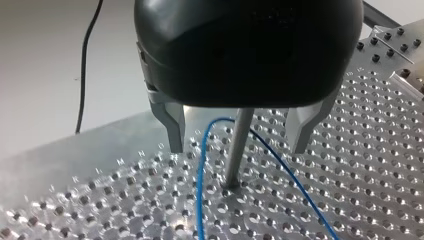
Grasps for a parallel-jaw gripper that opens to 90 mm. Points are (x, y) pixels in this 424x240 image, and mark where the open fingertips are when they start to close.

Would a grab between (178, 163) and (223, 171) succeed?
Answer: No

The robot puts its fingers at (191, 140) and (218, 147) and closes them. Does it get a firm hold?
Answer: No

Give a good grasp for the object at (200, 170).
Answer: [[189, 135], [221, 143]]

